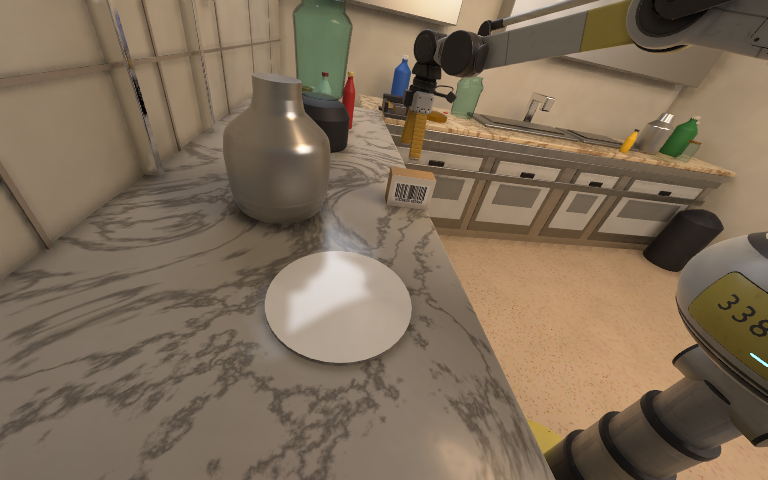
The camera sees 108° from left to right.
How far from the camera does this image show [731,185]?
98.92 inches

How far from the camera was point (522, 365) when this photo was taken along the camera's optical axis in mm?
1535

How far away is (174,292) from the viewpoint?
465 mm

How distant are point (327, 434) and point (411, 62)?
2.820 m

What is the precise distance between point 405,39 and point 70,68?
244.5 centimetres

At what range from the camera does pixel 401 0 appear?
6.739 ft

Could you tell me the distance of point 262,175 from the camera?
0.569 m

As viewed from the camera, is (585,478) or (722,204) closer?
(585,478)

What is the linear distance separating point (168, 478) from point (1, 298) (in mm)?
388

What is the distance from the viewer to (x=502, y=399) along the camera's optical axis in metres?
0.414

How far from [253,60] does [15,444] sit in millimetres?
1828

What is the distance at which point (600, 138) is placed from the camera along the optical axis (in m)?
2.420

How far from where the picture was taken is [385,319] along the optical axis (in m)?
0.482

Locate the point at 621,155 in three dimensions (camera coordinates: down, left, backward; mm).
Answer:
(-660, -1855, -2194)

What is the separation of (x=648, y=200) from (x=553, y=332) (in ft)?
5.811

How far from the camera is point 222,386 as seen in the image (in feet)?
1.190

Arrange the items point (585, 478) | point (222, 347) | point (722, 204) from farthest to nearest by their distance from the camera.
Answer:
point (722, 204), point (585, 478), point (222, 347)

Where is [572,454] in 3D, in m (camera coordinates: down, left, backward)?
(0.543, -0.477, -0.711)

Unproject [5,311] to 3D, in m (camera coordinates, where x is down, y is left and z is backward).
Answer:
(0.100, 0.528, -0.391)

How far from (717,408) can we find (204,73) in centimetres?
152.4

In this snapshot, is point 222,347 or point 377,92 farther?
point 377,92

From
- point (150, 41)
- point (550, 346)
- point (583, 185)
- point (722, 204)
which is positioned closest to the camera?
point (150, 41)

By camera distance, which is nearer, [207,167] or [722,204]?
[207,167]
